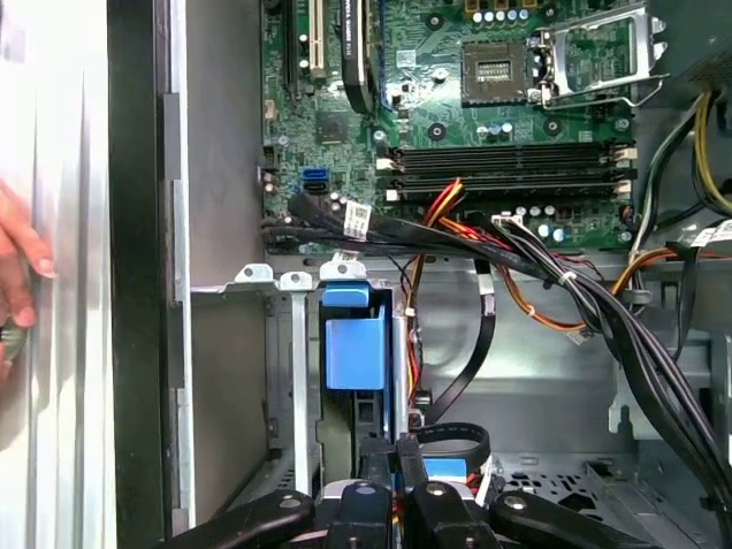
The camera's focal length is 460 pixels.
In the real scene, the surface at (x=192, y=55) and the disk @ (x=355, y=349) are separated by 16.6 centimetres, point to point.
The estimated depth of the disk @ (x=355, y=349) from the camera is 16.9 centimetres.
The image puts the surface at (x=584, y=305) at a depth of 22.9 centimetres.
